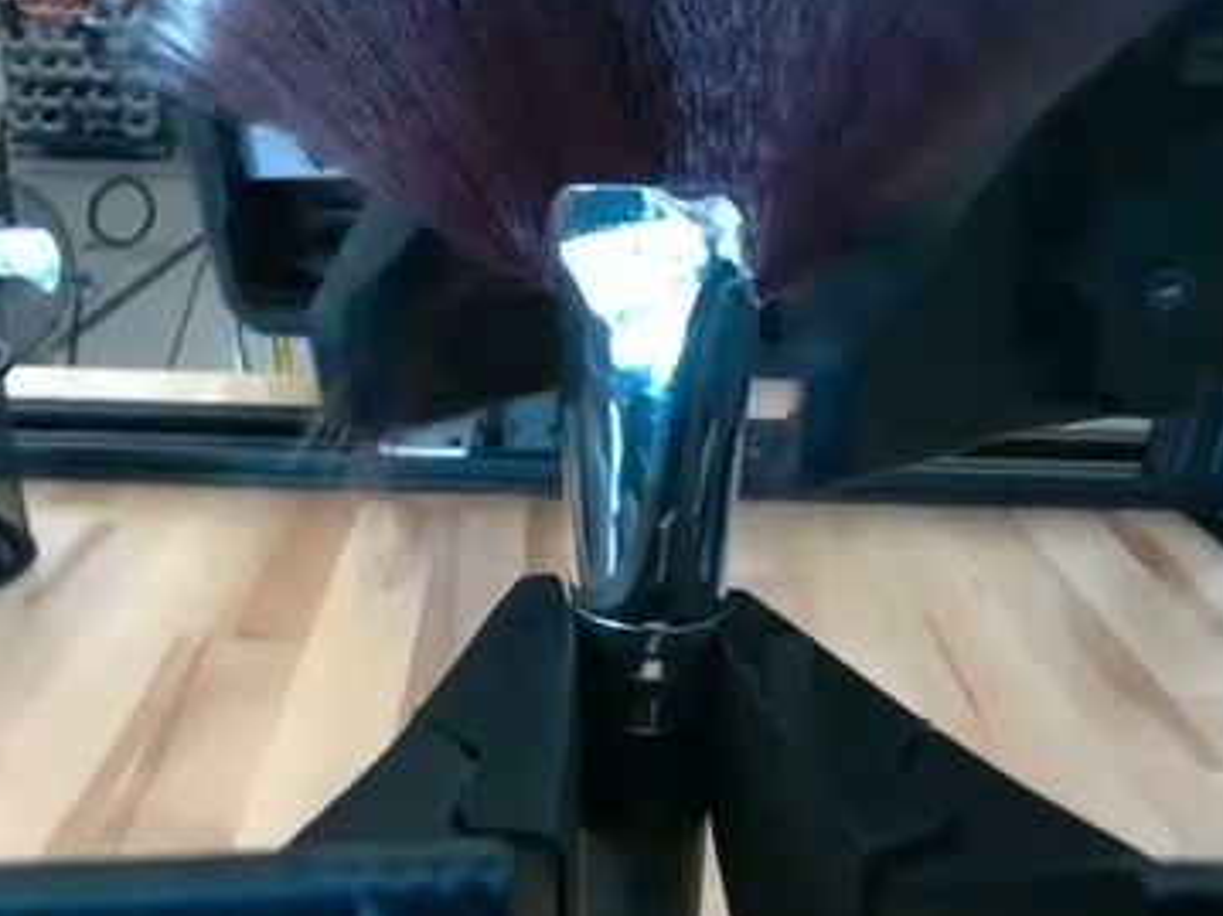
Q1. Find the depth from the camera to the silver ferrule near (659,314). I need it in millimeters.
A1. Depth: 85 mm.

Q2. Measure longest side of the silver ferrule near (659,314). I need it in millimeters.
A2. Best guess, 36 mm.

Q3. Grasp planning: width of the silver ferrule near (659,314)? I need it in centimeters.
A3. Roughly 1.5 cm.

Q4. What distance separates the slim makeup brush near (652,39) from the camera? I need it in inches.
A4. The camera is 3.4 in from the slim makeup brush near (652,39).

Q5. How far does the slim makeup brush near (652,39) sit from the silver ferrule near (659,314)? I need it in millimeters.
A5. Looks like 22 mm.

